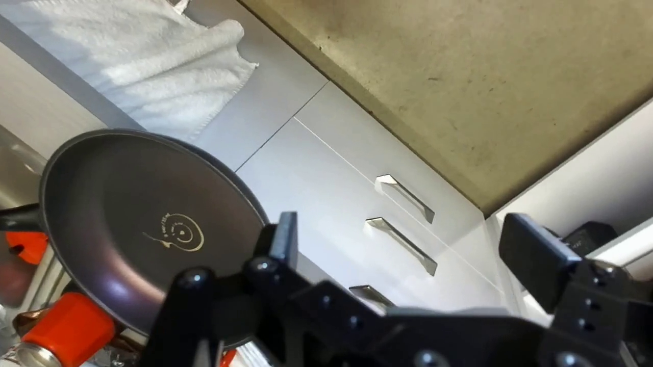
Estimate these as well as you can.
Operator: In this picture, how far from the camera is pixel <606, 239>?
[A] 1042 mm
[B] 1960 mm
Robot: [A] 1042 mm
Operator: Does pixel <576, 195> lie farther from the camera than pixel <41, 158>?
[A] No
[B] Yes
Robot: [B] Yes
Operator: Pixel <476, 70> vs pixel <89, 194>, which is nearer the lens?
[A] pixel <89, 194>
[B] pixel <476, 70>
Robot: [A] pixel <89, 194>
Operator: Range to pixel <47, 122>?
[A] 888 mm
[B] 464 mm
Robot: [B] 464 mm
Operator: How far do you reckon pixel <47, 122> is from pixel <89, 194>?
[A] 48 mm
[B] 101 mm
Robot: [B] 101 mm
